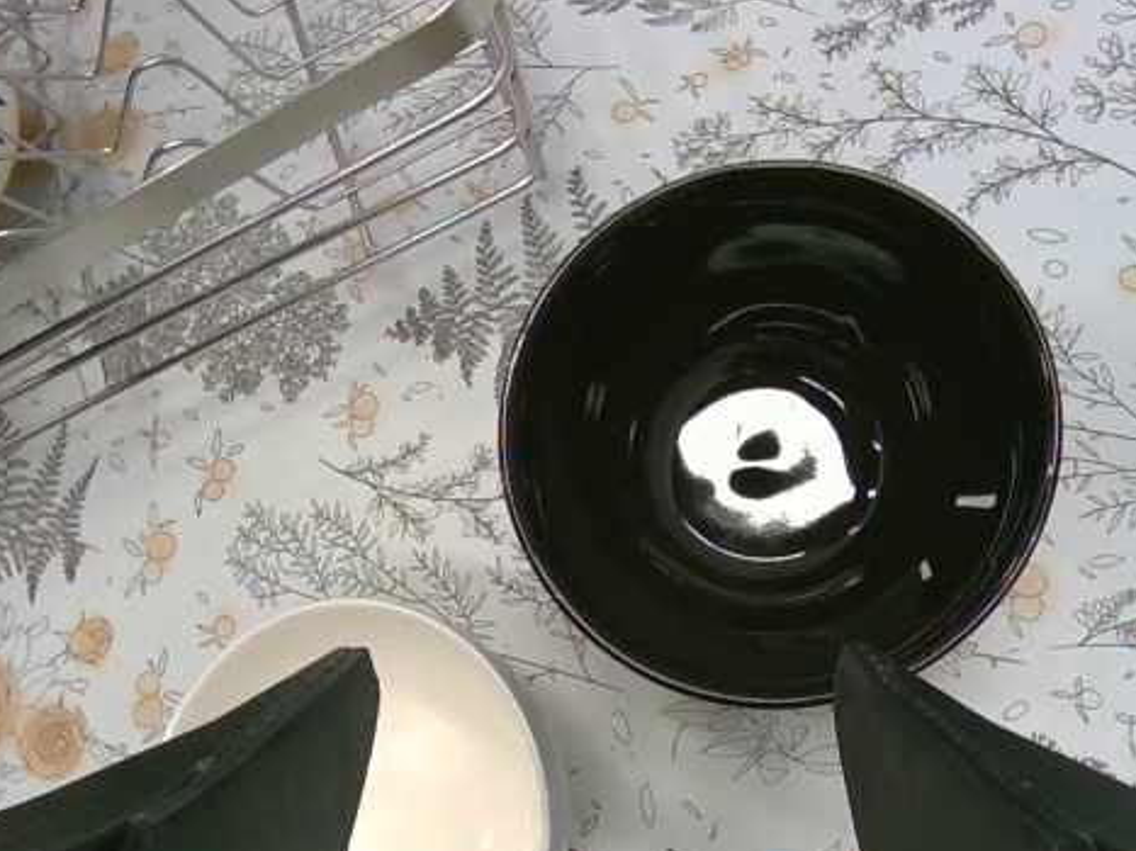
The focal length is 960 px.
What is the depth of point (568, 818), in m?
0.280
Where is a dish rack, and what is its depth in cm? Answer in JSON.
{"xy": [375, 76], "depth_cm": 23.6}
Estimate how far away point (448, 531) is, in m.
0.324
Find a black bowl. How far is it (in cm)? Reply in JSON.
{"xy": [782, 397], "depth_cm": 23.7}
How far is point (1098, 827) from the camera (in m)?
0.078
